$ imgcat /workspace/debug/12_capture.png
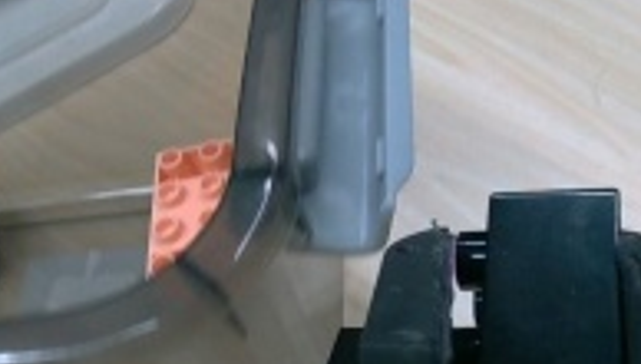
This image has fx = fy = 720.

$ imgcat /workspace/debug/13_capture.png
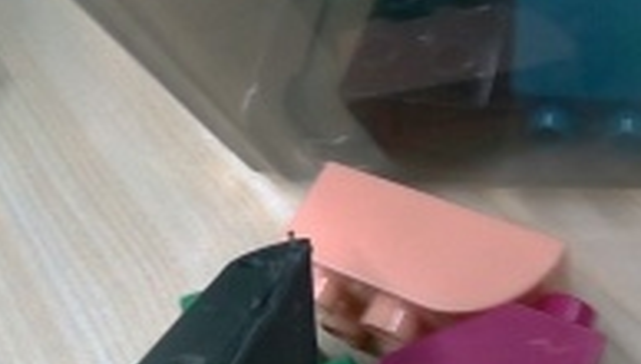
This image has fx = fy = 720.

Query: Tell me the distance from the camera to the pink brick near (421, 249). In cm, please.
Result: That's 12 centimetres.
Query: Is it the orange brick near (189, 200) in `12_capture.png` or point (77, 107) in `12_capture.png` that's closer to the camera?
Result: The orange brick near (189, 200) in `12_capture.png` sits closer.
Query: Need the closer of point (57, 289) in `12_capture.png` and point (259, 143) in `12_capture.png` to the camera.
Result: I'd say point (259, 143) in `12_capture.png`.
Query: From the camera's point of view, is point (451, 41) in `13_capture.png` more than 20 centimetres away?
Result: No
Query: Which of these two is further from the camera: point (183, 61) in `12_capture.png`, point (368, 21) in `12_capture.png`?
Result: Farther: point (183, 61) in `12_capture.png`
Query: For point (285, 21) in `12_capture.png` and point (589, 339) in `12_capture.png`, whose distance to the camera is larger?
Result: Looks like point (285, 21) in `12_capture.png`.
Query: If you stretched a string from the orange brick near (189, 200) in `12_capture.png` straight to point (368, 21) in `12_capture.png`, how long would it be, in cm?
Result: Straight line: 11 centimetres.
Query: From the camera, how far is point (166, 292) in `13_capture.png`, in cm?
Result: 17 centimetres or so.
